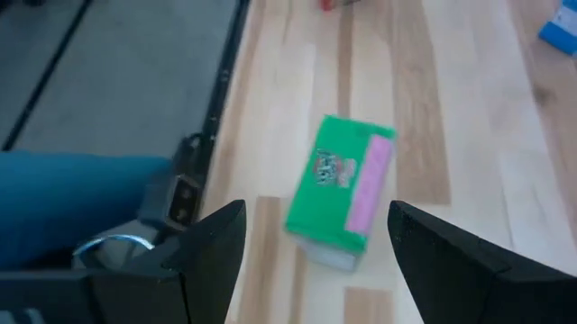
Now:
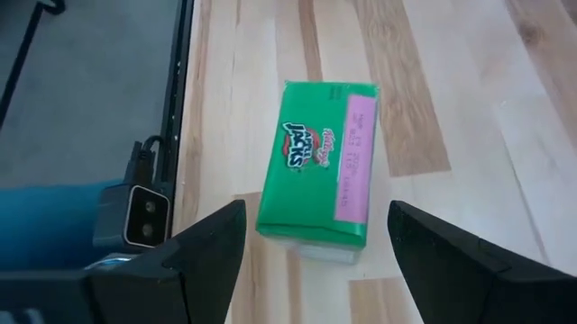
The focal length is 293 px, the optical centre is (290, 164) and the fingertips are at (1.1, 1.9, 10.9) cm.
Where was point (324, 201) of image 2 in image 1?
[339, 214]
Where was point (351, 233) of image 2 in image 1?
[355, 242]
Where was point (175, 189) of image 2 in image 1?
[206, 182]
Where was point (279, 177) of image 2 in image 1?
[307, 190]
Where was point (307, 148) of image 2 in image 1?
[332, 171]
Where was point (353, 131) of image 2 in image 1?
[371, 164]
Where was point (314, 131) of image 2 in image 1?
[339, 159]
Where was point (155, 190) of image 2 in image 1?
[191, 180]
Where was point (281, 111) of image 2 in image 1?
[315, 137]
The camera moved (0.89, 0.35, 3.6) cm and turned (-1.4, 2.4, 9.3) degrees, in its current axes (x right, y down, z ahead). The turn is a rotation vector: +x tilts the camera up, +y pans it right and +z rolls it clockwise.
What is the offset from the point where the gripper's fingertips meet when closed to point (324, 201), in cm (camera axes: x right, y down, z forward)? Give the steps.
In image 1: (339, 214)
Lens distortion: small
Without the rotation = (339, 214) rotated by (1.4, -2.4, -9.3) degrees = (333, 199)
Shift in x = 333 - 324 = 9 px, too small to triangulate
Estimated depth: about 11.2 cm
Right of the camera = (x - centre x) * depth / focal length = (324 - 290) * 11.2 / 293 = 1.3 cm
Down from the camera = (y - centre y) * depth / focal length = (201 - 164) * 11.2 / 293 = 1.4 cm
From the fingertips = (right, down, depth) - fingertips = (1.3, 1.4, 11.2) - (1.1, 1.9, 10.9) = (0.2, -0.5, 0.3) cm
Is that point where the fingertips would close? yes
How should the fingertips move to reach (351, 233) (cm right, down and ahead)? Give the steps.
In image 1: (355, 242)
Lens distortion: small
Without the rotation = (355, 242) rotated by (1.4, -2.4, -9.3) degrees = (353, 223)
Shift in y = 223 - 233 = -10 px
Pixels from centre = 223 - 164 = 59 px
Depth = (focal length * move down - pixels from centre * move ahead) / shift = (293 * 0.35 - 59 * 3.6) / (-10) = (102.55 - 212.4) / (-10) = -109.85 / (-10) = 11.0 cm
Right of the camera = (x - centre x) * depth / focal length = (351 - 290) * 11.0 / 293 = 2.3 cm
Down from the camera = (y - centre y) * depth / focal length = (233 - 164) * 11.0 / 293 = 2.6 cm
From the fingertips = (right, down, depth) - fingertips = (2.3, 2.6, 11.0) - (1.1, 1.9, 10.9) = (1.2, 0.7, 0.1) cm
Is that point where the fingertips would close? yes
